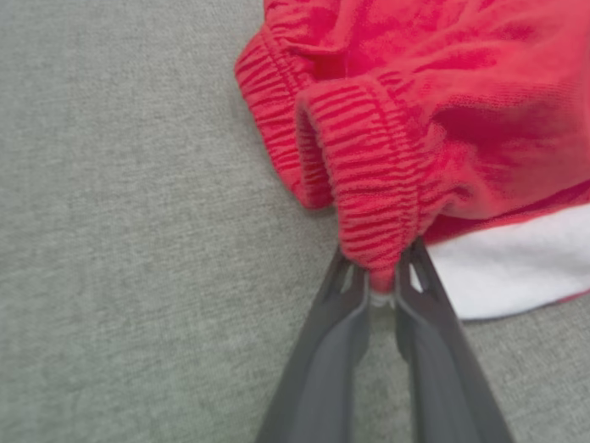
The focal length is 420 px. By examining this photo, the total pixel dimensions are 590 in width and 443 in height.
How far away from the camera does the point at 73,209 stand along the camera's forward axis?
0.135m

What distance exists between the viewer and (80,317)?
118 millimetres

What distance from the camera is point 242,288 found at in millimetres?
121

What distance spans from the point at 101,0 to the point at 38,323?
0.506ft

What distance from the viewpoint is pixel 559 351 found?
4.22 inches

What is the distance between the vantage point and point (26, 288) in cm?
12.3

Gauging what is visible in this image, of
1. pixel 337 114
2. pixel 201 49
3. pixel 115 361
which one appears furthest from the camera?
pixel 201 49

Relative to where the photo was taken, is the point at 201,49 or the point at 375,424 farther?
the point at 201,49

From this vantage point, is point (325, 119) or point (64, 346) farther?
point (64, 346)

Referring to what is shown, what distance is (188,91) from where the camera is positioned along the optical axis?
0.536ft

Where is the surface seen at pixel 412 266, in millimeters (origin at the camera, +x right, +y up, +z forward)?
(25, -9, 86)

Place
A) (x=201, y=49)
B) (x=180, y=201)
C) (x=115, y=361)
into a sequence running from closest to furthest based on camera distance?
(x=115, y=361), (x=180, y=201), (x=201, y=49)

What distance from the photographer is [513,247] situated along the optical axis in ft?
0.348

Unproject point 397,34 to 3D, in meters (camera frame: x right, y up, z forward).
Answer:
(0.040, 0.075, 0.161)

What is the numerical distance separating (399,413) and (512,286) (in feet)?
0.154

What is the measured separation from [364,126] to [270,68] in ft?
0.206

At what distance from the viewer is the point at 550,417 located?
0.098 meters

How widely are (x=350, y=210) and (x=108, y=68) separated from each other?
129 millimetres

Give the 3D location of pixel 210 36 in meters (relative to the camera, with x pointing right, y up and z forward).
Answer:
(-0.034, 0.078, 0.184)

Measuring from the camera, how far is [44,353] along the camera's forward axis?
11.4 cm

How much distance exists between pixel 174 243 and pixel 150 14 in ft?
0.401

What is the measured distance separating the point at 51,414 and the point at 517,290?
4.68 inches
